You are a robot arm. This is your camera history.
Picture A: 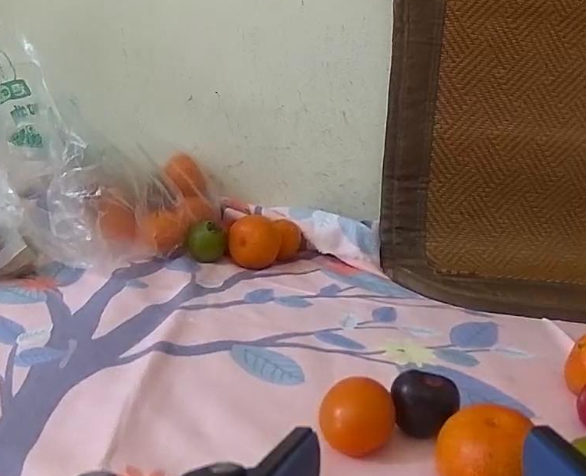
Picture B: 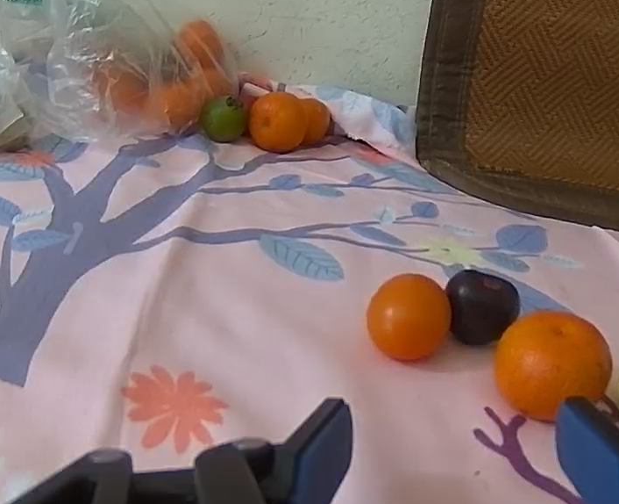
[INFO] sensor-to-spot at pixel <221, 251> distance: 27.5cm
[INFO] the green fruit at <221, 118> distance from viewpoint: 39.3cm
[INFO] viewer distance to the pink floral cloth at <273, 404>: 19.9cm
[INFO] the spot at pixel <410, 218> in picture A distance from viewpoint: 46.1cm
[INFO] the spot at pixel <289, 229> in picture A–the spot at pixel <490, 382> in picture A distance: 20.2cm
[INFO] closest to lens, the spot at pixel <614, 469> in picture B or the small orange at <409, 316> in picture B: The spot at pixel <614, 469> in picture B
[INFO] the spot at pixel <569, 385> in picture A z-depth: 26.7cm
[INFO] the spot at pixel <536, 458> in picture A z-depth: 11.6cm
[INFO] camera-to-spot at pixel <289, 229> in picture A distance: 43.1cm
